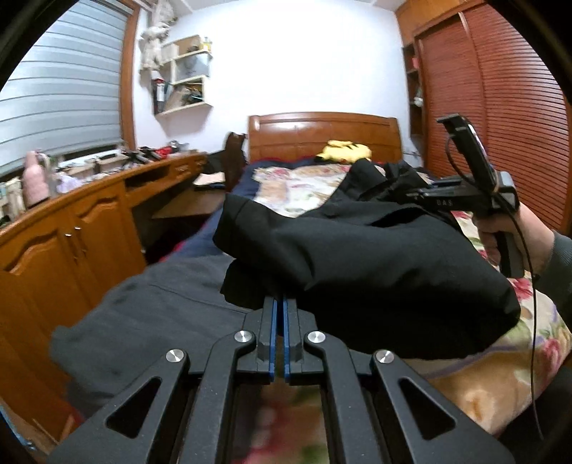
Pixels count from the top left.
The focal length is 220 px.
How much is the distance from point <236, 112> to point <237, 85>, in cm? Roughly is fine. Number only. 27
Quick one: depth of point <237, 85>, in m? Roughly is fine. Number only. 1.55
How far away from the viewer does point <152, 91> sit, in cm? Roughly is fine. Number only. 132
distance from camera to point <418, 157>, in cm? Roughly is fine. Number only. 167
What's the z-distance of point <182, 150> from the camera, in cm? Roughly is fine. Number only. 179
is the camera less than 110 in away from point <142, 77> yep
